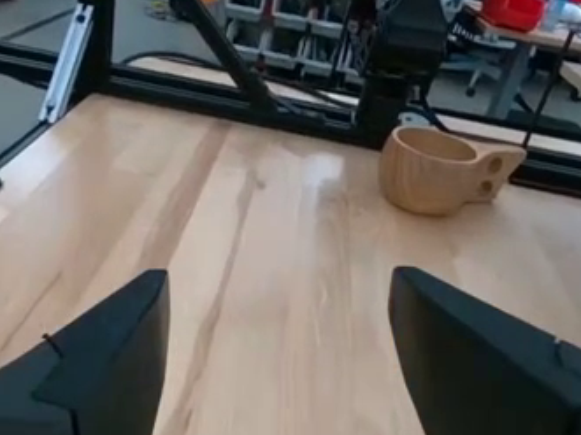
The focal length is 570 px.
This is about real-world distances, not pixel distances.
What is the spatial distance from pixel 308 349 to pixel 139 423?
1.017 feet

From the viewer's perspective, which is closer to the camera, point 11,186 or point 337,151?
point 11,186

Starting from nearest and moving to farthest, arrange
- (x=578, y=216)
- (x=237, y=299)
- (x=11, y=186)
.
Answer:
(x=237, y=299), (x=11, y=186), (x=578, y=216)

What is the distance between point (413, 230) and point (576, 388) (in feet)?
1.63

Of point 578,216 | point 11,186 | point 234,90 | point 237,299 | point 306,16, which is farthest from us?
point 306,16

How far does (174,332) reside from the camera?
369 millimetres

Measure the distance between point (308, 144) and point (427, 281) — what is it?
587 millimetres

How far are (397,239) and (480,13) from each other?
79.30 inches

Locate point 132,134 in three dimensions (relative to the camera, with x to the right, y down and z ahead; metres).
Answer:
(-0.175, -0.092, 0.610)

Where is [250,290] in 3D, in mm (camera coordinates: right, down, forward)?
(-31, 54, 424)

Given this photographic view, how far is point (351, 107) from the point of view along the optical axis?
0.76 meters

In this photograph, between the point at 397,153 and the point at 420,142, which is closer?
the point at 397,153

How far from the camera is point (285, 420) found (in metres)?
0.33

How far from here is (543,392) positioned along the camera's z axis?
66 mm

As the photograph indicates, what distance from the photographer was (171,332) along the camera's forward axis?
36.9 cm

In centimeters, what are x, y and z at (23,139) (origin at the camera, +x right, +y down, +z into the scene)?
(-27.2, -8.0, 54.9)

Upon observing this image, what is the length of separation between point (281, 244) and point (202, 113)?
27.8 centimetres

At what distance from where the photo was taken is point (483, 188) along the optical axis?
625mm

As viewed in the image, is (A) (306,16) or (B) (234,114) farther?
(A) (306,16)

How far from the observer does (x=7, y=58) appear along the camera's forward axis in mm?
685

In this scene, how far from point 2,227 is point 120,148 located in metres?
0.18

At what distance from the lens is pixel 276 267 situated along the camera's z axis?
1.501ft

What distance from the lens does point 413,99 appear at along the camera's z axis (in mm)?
706
